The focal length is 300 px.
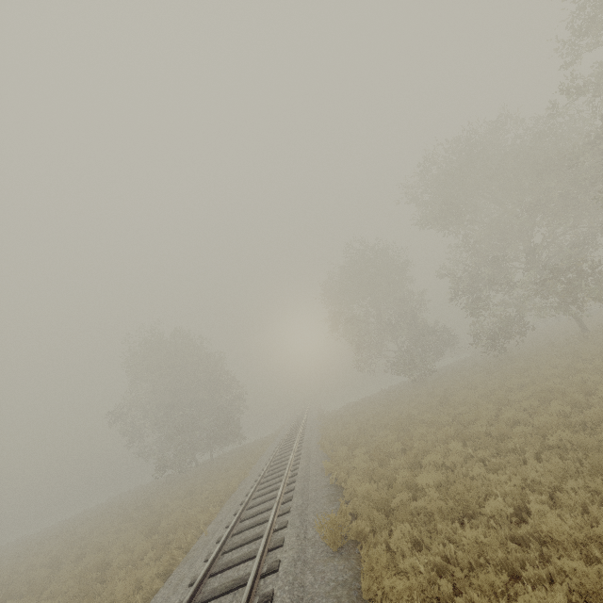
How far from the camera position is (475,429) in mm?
10992

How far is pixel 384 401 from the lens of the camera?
90.7 ft

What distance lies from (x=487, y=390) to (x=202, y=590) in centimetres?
1602

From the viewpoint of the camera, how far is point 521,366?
1831 centimetres

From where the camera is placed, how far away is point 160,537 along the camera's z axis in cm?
1387

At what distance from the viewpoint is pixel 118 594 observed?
9.20m

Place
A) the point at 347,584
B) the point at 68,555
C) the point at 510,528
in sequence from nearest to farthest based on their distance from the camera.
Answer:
the point at 347,584 → the point at 510,528 → the point at 68,555

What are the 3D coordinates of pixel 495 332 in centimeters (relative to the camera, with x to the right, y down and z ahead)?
(1544, 244, 2405)

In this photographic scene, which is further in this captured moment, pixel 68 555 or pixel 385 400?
pixel 385 400

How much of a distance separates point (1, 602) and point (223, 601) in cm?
1555

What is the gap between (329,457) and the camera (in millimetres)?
15914

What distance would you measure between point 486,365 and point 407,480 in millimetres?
21308

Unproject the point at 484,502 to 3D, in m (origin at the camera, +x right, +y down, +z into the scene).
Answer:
(4.17, 4.58, 6.86)

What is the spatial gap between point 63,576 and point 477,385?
23871 mm

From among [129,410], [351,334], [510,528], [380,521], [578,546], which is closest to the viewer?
[578,546]

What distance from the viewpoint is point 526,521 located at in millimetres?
6188

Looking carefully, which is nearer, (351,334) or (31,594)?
(31,594)

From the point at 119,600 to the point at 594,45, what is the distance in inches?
1058

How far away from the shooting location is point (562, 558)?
4418 millimetres

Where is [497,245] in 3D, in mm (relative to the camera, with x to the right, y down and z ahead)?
(17867, -5099, 27422)

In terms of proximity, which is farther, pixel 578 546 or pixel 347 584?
pixel 347 584

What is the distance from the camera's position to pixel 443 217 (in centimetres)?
2370
